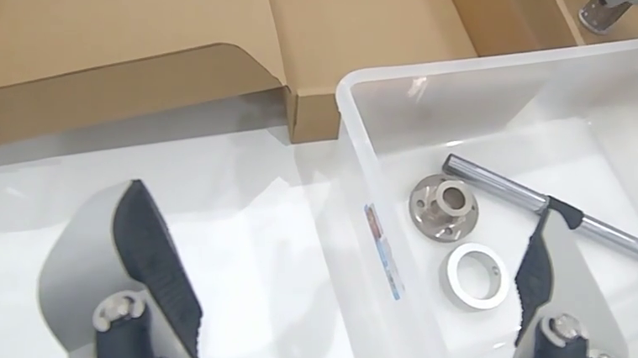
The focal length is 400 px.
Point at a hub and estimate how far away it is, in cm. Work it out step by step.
Location: (443, 206)
Opposite edges: (418, 183), (468, 234)
Span in pixels = √((468 − 418)² + (234 − 183)²) = 71 px
Real span ≈ 5.6 cm
Distance from the camera = focal length × real span / span in pixels = 400 × 5.6 / 71 = 31.5 cm
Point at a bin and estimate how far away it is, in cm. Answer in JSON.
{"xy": [635, 53], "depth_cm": 31.7}
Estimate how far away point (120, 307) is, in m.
0.083
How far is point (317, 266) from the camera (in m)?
0.292
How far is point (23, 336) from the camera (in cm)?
24.2
